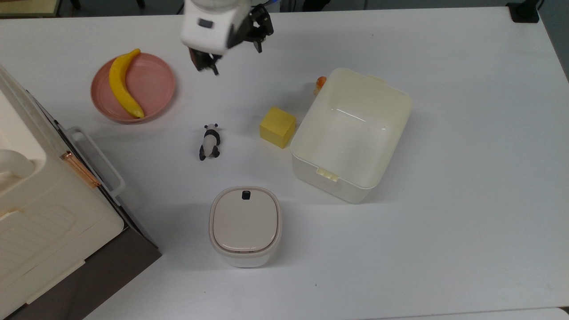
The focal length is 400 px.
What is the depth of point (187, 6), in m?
0.539
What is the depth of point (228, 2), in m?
0.523
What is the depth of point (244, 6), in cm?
55.3
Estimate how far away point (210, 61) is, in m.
0.685
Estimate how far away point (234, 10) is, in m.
0.535
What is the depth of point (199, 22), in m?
0.538
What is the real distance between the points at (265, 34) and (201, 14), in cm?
19.2
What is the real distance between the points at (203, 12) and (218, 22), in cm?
2.5
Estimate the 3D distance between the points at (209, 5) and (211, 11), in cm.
1.2
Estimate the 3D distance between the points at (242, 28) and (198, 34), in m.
0.091
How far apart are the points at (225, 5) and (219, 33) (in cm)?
3.7
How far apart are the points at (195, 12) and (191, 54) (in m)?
0.140
